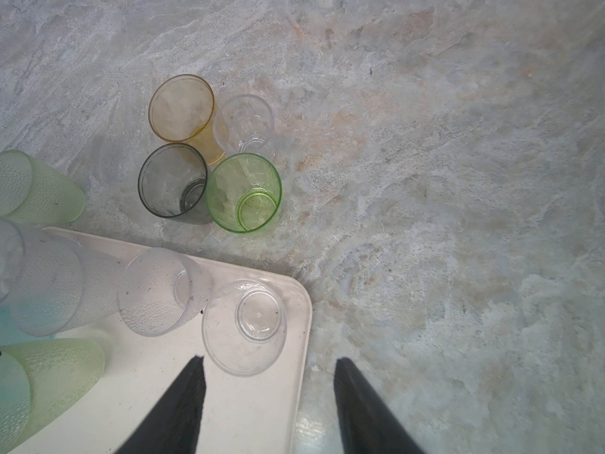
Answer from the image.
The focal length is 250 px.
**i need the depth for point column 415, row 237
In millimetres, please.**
The depth is 303 mm.

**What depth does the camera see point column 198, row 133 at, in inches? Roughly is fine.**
I'd estimate 10 in.

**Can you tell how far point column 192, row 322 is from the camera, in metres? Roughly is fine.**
It's 0.29 m away.

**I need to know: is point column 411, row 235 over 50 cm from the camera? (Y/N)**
N

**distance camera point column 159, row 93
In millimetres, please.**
I'd say 259 mm.

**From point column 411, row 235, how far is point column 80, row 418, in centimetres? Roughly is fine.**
The distance is about 43 cm.

